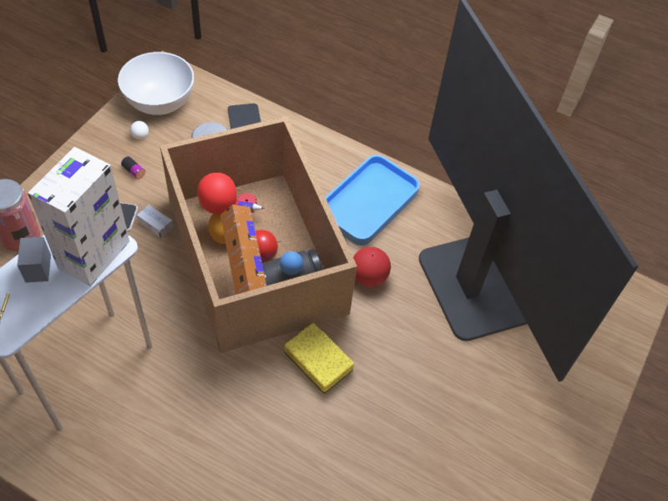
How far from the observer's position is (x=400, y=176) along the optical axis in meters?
1.786

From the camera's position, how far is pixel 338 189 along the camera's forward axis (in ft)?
5.696

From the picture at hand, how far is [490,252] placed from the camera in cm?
148.3

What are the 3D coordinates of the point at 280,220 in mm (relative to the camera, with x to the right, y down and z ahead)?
(-112, -62, 1700)

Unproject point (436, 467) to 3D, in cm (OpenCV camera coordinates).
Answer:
(17.8, 37.7, 142.3)

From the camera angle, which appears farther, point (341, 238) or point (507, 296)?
point (507, 296)

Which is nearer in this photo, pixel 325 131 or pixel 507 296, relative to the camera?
pixel 507 296

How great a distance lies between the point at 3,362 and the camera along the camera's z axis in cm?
135.3

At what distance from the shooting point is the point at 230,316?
142.8cm

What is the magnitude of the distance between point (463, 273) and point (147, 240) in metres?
0.637

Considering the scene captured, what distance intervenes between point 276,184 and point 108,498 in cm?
72.3

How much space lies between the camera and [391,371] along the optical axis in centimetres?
152.2

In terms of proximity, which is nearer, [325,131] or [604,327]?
[604,327]

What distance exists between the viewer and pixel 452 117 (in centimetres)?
153.3

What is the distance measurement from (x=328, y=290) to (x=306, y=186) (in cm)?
23.6

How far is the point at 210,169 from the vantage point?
1.669m

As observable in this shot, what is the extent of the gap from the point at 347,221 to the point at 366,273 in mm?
176
